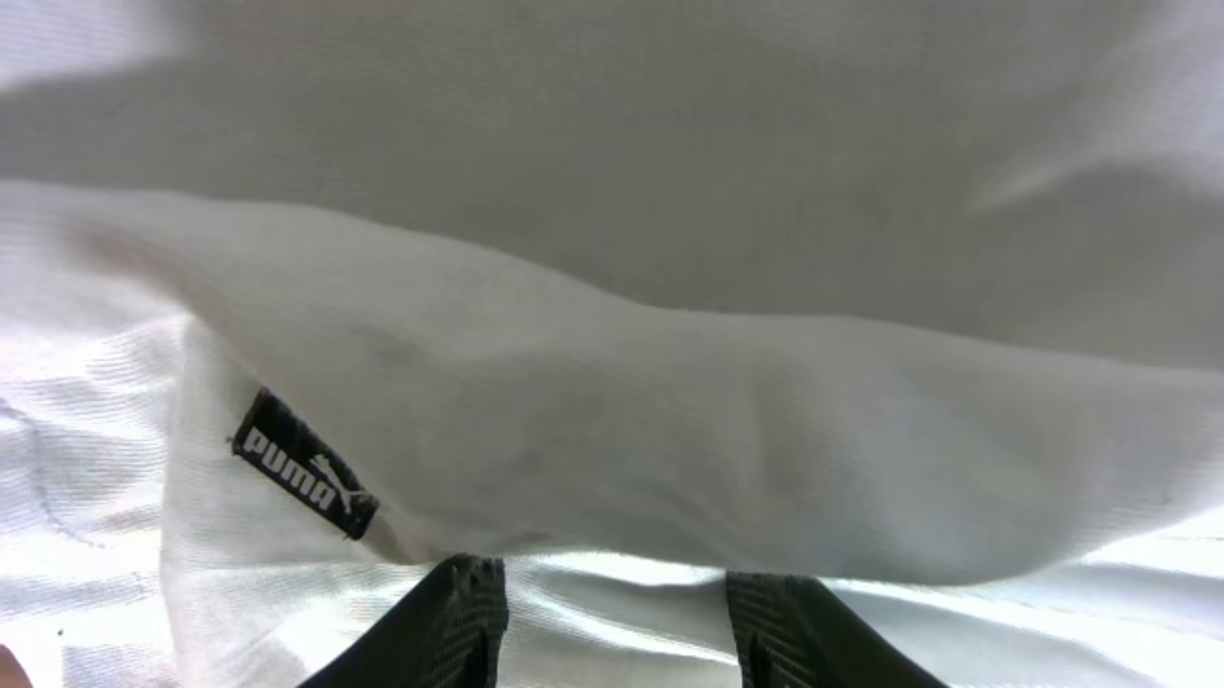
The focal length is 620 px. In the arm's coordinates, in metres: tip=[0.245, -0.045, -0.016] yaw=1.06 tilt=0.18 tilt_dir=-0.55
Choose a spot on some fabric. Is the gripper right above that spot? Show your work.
Fabric: pixel (800, 333)
Spot straight below the gripper: (610, 538)
Gap right in the picture: about 0.028 m
Gap up in the picture: about 0.032 m
Picture right, in the arm's axes = (cos(yaw), sin(yaw)) = (cos(1.06), sin(1.06)) = (0.489, 0.872)
Picture up, in the arm's axes = (-sin(yaw), cos(yaw)) = (-0.872, 0.489)
Move = gap right * picture right + gap up * picture up = 0.028 * (0.489, 0.872) + 0.032 * (-0.872, 0.489) = (-0.014, 0.040) m
Target = tip + move = (0.245, -0.045) + (-0.014, 0.040) = (0.231, -0.005) m
Distance to move = sqrt((-0.014)^2 + 0.040^2) = 0.042 m
Lined up (within 0.02 m)? 0.042 >= 0.02, so no
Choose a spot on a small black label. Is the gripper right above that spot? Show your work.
Small black label: pixel (278, 446)
Spot straight below the gripper: (610, 538)
Gap right in the picture: about -0.054 m
Gap up in the picture: about 0.010 m
Picture right, in the arm's axes = (cos(yaw), sin(yaw)) = (cos(1.06), sin(1.06)) = (0.489, 0.872)
Picture up, in the arm's axes = (-sin(yaw), cos(yaw)) = (-0.872, 0.489)
Move = gap right * picture right + gap up * picture up = -0.054 * (0.489, 0.872) + 0.010 * (-0.872, 0.489) = (-0.035, -0.042) m
Target = tip + move = (0.245, -0.045) + (-0.035, -0.042) = (0.210, -0.087) m
Distance to move = sqrt((-0.035)^2 + (-0.042)^2) = 0.055 m
Lined up (within 0.02 m)? 0.055 >= 0.02, so no
